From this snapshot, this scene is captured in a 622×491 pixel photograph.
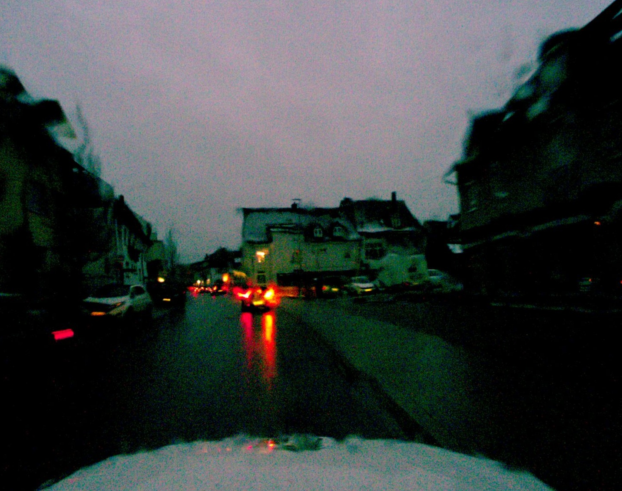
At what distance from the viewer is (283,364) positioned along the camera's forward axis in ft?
25.4

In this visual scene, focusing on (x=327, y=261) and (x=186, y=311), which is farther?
(x=327, y=261)

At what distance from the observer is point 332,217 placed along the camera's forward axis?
6124 cm

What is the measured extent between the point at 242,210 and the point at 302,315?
4440 centimetres

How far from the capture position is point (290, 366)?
7434 mm

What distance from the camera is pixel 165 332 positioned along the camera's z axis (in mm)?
30853

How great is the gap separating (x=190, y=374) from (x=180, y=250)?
110ft

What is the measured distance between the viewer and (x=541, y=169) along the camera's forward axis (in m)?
16.7

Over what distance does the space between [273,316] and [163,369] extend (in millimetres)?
15925

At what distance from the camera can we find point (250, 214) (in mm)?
59441

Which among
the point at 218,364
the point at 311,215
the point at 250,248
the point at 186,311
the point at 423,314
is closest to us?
the point at 218,364

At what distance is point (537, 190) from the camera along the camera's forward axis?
1686cm

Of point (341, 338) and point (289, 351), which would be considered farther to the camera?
point (341, 338)

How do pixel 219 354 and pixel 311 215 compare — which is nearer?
pixel 219 354

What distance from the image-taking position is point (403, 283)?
33.2 meters

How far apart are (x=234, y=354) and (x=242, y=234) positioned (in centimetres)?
5493

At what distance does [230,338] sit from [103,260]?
71.1ft

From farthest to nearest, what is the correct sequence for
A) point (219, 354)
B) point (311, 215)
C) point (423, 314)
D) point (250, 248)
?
point (311, 215), point (250, 248), point (423, 314), point (219, 354)

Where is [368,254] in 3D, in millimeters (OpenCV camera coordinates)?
(8005, 1393, 60500)

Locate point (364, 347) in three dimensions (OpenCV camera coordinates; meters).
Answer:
(1.17, 2.23, 9.25)

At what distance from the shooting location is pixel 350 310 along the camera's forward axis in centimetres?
1955

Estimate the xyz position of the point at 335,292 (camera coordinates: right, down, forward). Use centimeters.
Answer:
(188, 376, 3399)

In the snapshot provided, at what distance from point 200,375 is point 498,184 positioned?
1724 centimetres
